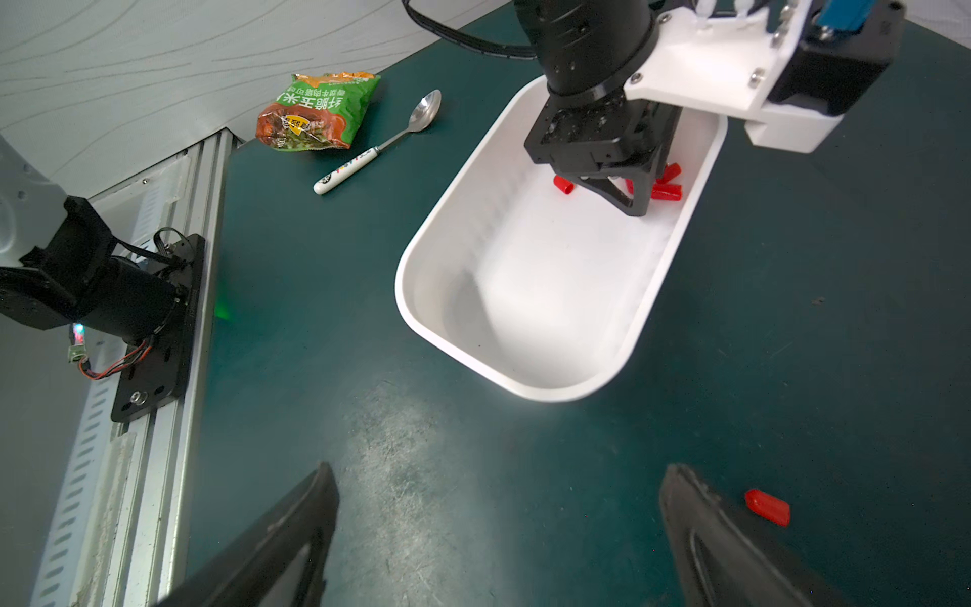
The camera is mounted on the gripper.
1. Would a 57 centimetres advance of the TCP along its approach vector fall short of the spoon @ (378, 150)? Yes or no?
No
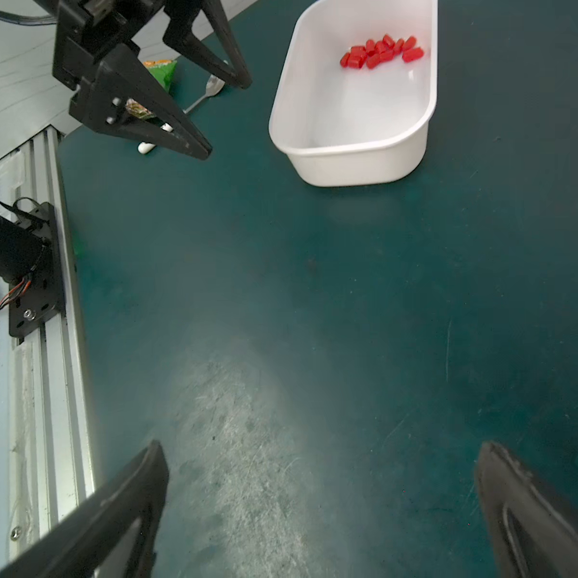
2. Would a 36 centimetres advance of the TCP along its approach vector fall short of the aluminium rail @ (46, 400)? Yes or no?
No
